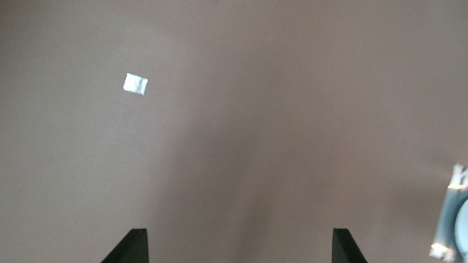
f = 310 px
To line the hand up with the small white scrap located at <134, 85>, how far left or right, and how far up or down? Use a full sentence.

In the plane at right angles to the fingers, the tool must move to align with the small white scrap located at <134, 85> by 178 millimeters to the left and 82 millimeters up.

how far is the small white scrap located at <134, 85> in front of gripper along the direction its pointing
Use a full sentence.

Along the tool axis, the small white scrap located at <134, 85> sits beyond the tool tip by 308 millimeters.

